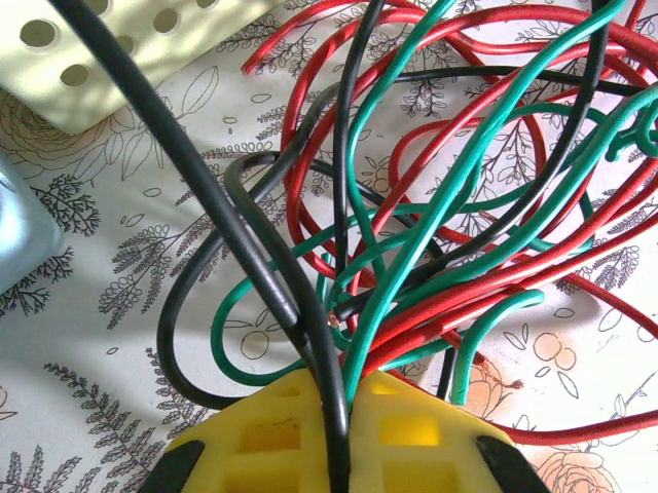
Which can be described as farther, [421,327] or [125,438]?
[125,438]

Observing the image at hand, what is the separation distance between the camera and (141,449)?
108 millimetres

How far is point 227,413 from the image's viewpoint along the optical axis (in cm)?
7.2

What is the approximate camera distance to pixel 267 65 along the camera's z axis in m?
0.139

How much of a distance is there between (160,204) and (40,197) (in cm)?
3.8

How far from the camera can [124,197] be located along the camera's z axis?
0.125m

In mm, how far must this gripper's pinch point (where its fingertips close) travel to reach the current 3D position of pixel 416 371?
32

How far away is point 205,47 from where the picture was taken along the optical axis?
13.2 cm

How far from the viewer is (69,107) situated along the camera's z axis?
11.4 cm

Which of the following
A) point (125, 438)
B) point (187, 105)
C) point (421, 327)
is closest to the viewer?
point (421, 327)

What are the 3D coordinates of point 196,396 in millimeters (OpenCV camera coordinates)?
(-30, 34, 90)

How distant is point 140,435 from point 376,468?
82mm

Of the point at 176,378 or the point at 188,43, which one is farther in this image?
the point at 188,43

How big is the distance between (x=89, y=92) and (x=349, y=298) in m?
0.096

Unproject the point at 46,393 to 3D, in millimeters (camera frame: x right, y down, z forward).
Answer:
(-80, 41, 111)

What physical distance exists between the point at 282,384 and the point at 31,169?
11.0 cm

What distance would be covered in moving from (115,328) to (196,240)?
3.4 cm

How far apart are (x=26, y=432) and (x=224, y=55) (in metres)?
0.130

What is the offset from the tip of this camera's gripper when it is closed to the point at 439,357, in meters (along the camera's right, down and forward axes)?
(0.030, -0.002, 0.023)

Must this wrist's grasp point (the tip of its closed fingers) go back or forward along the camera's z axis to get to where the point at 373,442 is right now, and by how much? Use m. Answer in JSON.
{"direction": "back", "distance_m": 0.031}

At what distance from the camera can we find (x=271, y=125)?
133mm

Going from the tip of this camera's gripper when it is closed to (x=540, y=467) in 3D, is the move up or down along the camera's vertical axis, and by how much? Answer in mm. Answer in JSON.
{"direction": "down", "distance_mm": 28}

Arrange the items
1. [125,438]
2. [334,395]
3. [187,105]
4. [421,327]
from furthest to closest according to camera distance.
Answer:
[187,105] > [125,438] > [421,327] > [334,395]

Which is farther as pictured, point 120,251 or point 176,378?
point 120,251

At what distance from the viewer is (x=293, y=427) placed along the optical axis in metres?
0.069

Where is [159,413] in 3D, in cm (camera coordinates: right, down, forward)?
(-4.8, 4.6, 11.1)

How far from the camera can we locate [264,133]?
5.23 inches
